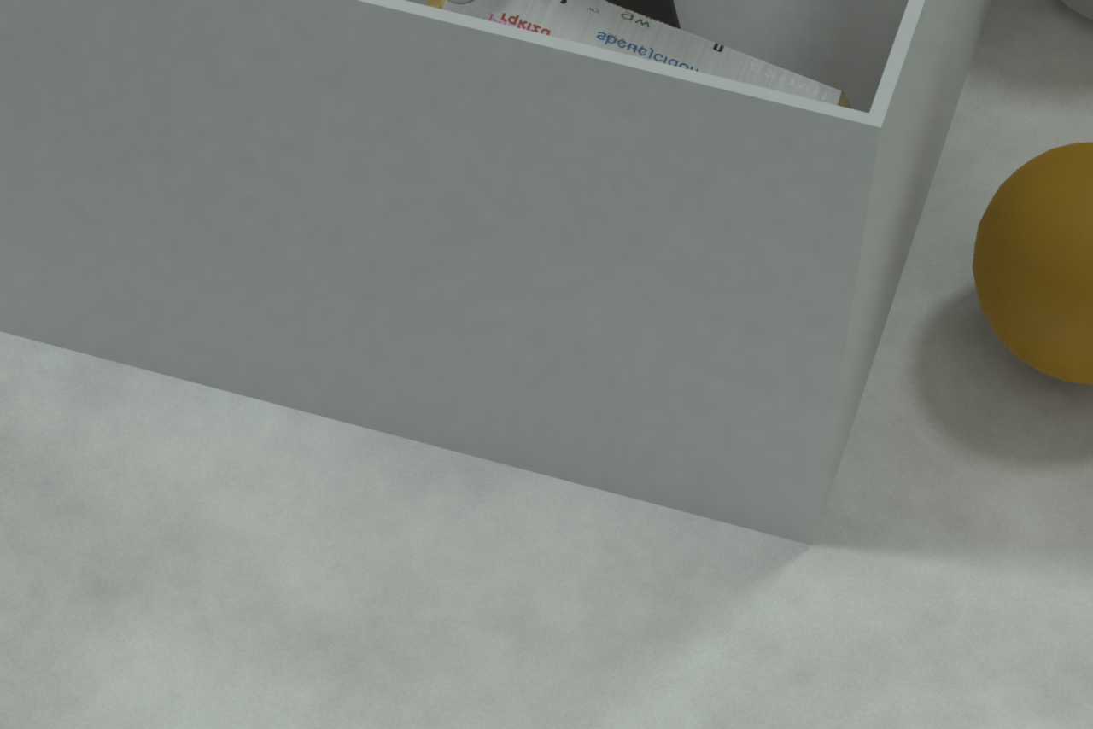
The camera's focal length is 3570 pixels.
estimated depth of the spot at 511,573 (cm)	101.4
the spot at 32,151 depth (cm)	100.1
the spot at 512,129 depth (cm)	93.7
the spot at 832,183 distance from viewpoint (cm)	91.7
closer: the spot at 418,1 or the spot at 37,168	spot at 37,168
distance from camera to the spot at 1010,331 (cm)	104.4
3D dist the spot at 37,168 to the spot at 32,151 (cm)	0.7
